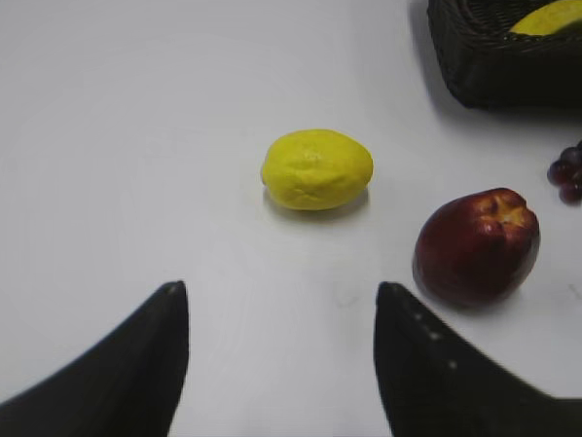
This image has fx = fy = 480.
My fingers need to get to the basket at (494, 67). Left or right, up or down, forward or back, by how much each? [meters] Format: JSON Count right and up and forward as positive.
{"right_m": 0.167, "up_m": 0.030, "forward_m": 0.282}
